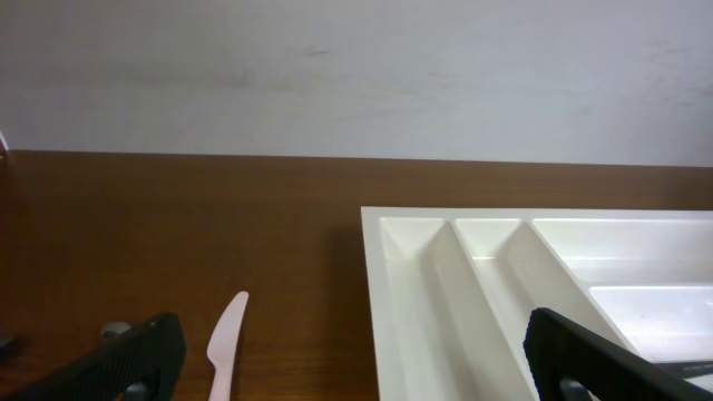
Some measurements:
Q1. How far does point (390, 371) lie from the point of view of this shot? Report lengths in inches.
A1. ~8.8 inches.

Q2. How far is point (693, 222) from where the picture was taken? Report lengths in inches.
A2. ~15.4 inches.

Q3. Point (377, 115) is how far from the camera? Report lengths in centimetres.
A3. ~58.7 centimetres.

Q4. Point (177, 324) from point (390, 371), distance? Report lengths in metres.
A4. ~0.162 metres.

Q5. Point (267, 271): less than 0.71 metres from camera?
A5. Yes.

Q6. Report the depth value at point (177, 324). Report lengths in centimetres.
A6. ~9.5 centimetres.

